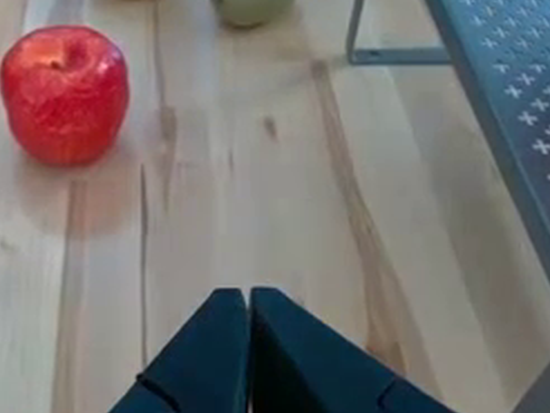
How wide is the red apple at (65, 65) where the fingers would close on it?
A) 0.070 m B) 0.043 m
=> A
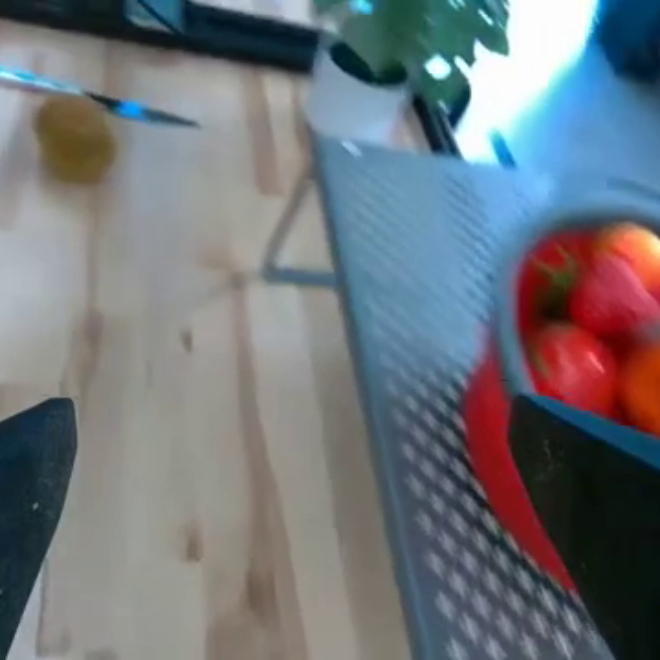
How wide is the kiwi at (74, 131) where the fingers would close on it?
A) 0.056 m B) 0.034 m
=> A
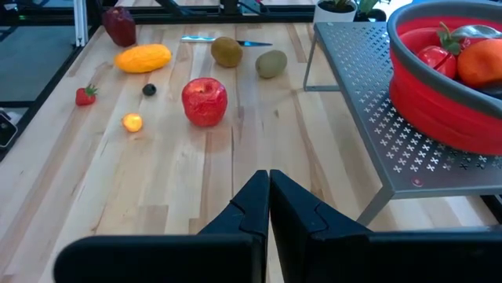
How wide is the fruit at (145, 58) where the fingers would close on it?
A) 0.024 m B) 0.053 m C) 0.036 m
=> B
